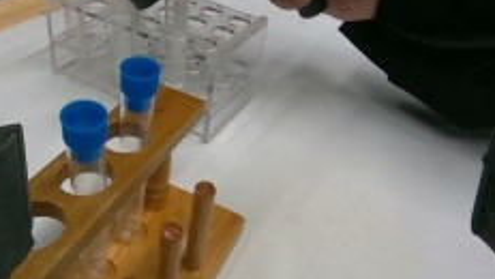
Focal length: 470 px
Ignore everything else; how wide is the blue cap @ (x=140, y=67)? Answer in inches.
0.6
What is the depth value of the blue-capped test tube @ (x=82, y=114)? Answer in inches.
6.5
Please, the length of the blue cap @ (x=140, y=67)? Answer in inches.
0.9
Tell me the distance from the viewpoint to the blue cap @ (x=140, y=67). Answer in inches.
7.6
